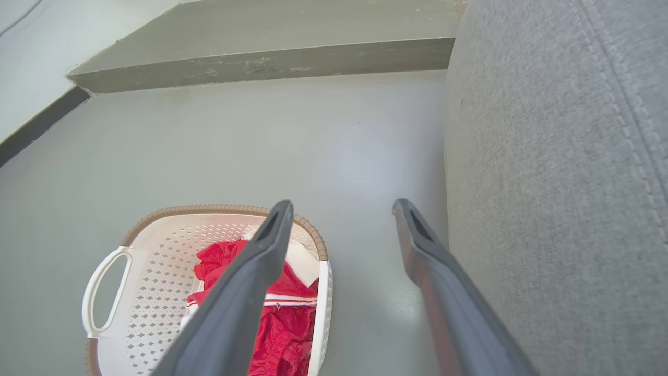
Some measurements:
Input: How far back from the lens is point 397,285?
Output: 36.9 cm
Input: How far back from the lens is point 330,18?
Output: 54.9 cm
Input: How far back from the lens is point 59,77?
Output: 64.9 cm
